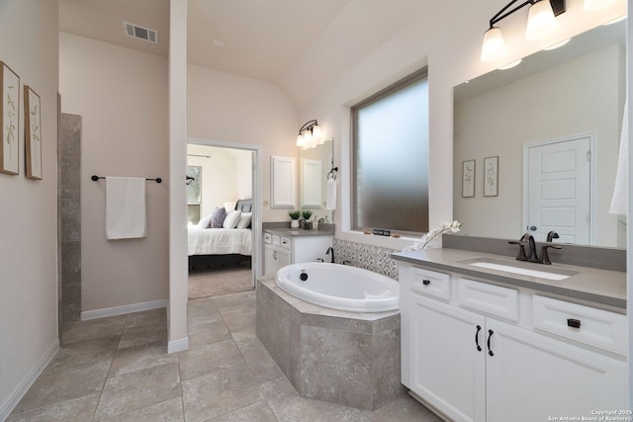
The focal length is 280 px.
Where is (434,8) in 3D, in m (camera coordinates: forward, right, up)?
(2.09, 0.90, 1.54)

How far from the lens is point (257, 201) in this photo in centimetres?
393

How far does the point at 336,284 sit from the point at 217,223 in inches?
131

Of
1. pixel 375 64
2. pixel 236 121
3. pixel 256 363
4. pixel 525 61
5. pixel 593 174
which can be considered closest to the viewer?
pixel 593 174

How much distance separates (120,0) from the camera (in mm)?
2416

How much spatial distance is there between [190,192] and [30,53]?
5.16m

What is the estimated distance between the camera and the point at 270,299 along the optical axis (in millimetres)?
2156

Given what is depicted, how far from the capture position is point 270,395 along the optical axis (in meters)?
1.68

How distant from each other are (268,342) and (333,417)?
836mm

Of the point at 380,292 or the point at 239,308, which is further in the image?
the point at 239,308

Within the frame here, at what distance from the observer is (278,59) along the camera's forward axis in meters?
3.48

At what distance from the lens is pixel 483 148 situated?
184 centimetres

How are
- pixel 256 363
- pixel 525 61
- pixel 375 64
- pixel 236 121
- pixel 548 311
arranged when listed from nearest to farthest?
pixel 548 311
pixel 525 61
pixel 256 363
pixel 375 64
pixel 236 121

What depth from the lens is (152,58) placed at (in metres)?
3.22

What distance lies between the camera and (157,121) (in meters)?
3.22

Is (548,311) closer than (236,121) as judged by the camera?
Yes

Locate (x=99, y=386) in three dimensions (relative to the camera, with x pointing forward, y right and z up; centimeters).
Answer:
(176, -139, -113)

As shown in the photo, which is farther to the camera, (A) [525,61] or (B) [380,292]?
(B) [380,292]

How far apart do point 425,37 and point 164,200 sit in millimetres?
3148

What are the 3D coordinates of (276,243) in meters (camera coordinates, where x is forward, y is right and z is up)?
(3.60, -0.52, -0.43)

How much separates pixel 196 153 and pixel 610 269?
715 cm

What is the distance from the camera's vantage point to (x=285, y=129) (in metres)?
4.15

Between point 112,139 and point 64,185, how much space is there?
2.12 ft
